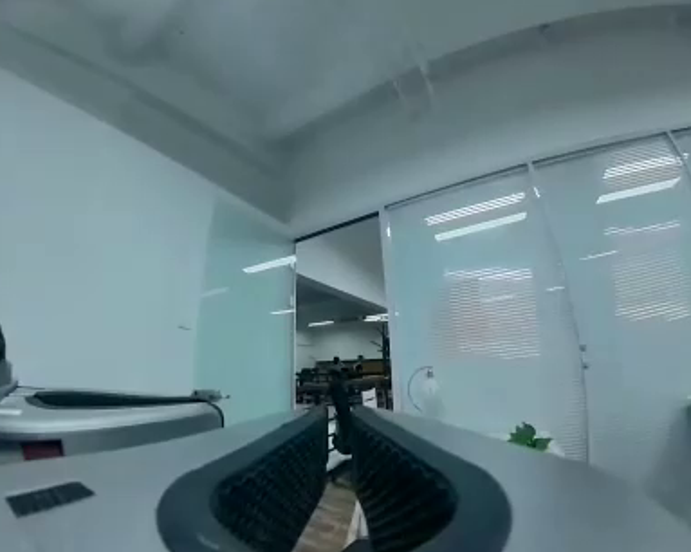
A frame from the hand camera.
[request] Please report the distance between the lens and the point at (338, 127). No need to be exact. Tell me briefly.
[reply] Close to 2.5 m.
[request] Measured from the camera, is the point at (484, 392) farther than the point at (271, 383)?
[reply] no
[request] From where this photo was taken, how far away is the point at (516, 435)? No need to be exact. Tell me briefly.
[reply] 1.0 m, roughly.
